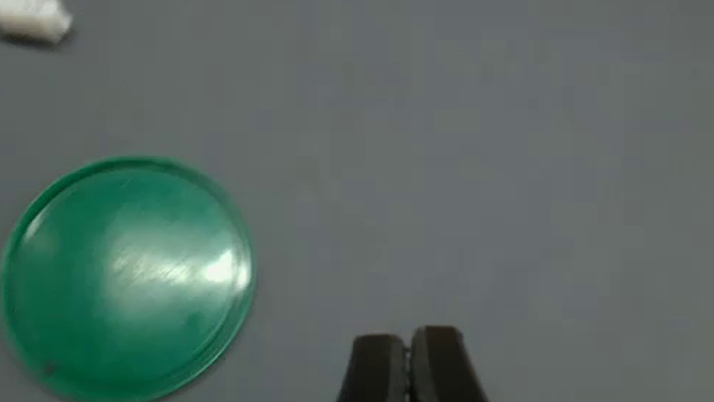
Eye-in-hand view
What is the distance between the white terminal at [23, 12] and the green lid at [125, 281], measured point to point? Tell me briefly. Going straight from the white terminal at [23, 12] to the green lid at [125, 281] covers 108 millimetres.
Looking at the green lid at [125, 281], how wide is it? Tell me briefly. The span of the green lid at [125, 281] from edge to edge is 89 millimetres.
